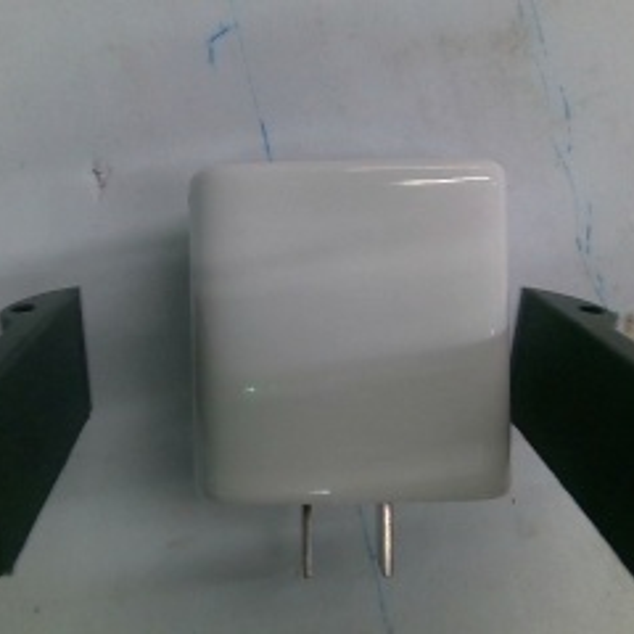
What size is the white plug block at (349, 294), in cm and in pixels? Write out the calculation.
Physical span ≈ 4.7 cm
Endpoints: (347, 165), (353, 501)
Span in the image = sqrt((353 - 347)^2 + (501 - 165)^2) = 336 px
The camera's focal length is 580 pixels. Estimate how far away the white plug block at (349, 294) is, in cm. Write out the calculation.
Distance = focal length * physical span / span in the image = 580 * 4.7 / 336 = 8.1 cm
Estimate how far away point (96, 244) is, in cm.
10.8
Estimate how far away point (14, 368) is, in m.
0.07
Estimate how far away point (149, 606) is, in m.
0.11
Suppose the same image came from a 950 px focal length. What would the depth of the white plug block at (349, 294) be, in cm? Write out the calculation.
Distance = focal length * physical span / span in the image = 950 * 4.7 / 336 = 13.3 cm
